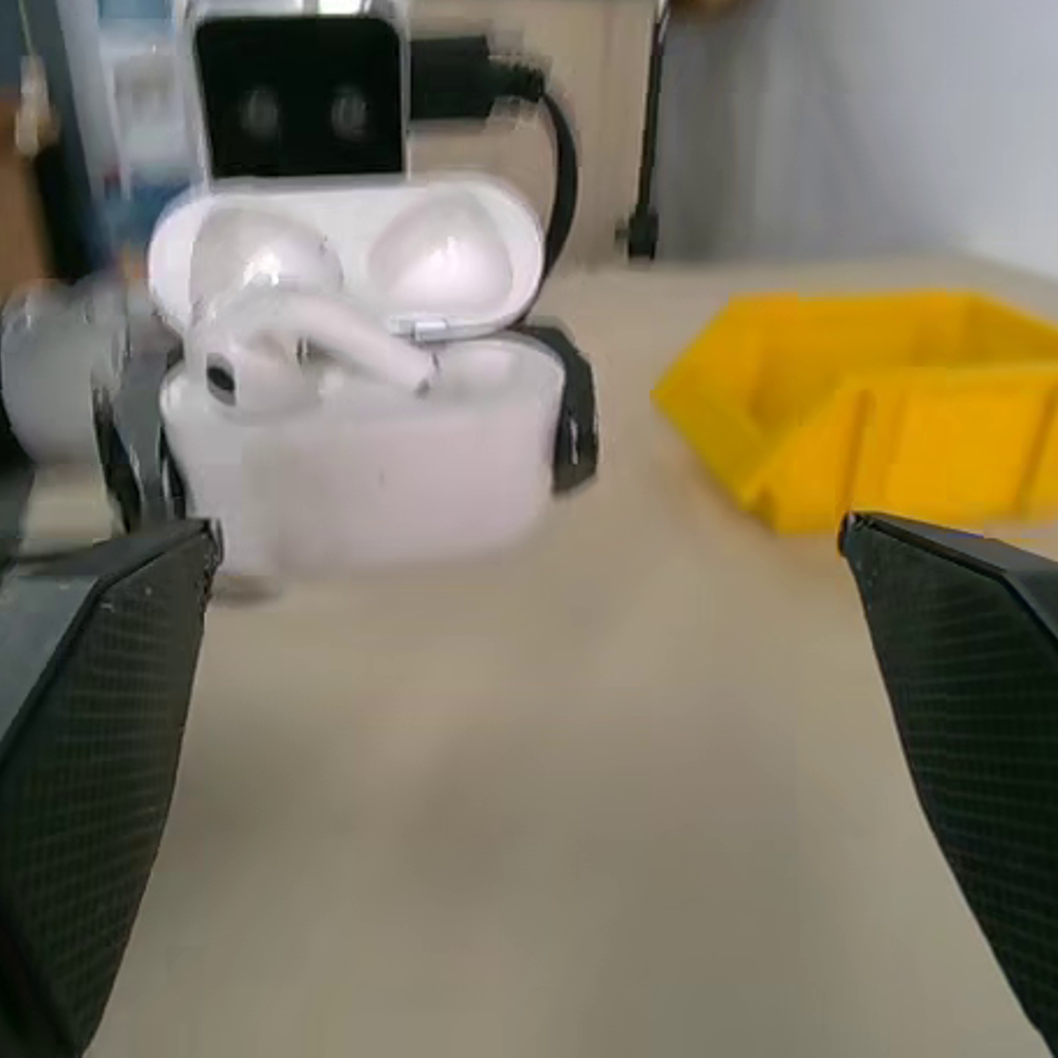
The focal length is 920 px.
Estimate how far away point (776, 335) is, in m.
0.47
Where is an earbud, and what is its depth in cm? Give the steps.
Location: (441, 258)
Endpoints: (372, 252), (506, 252)
Apparent size = 506 - 372 = 134 px
True size ≈ 2.5 cm
Depth = focal length · true size / apparent size = 920 · 2.5 / 134 = 17.2 cm
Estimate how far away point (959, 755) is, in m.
0.08
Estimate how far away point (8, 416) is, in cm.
26.6
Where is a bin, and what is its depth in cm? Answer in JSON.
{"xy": [931, 407], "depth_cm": 37.0}
